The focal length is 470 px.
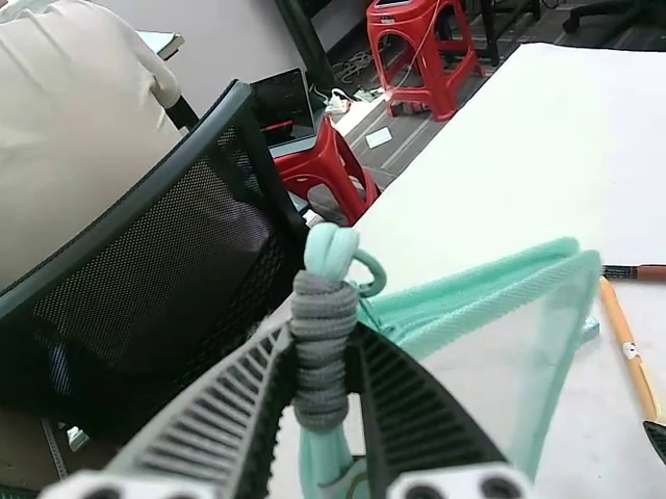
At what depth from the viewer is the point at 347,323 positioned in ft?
0.403

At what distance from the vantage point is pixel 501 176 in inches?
21.20

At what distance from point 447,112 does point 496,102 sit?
136.8 centimetres

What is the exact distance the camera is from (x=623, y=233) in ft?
1.402

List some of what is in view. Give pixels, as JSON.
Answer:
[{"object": "mesh chair", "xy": [147, 259]}, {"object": "pouch", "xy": [489, 334]}]

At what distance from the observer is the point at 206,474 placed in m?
0.081

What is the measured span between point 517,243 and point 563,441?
0.634ft

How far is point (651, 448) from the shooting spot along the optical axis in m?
0.323

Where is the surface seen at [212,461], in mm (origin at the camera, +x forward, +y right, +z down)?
(84, -21, 37)

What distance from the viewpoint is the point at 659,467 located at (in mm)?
315

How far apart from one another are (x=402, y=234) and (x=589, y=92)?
0.274 m

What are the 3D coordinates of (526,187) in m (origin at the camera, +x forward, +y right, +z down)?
(0.512, 0.211, -0.072)

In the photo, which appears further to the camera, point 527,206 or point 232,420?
point 527,206

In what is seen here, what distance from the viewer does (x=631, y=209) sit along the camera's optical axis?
43.8cm

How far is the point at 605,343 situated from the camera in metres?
0.380

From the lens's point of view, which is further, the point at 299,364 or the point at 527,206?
the point at 527,206

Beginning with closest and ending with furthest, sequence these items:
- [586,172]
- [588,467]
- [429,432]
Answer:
1. [429,432]
2. [588,467]
3. [586,172]

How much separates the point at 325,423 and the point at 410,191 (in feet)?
1.644
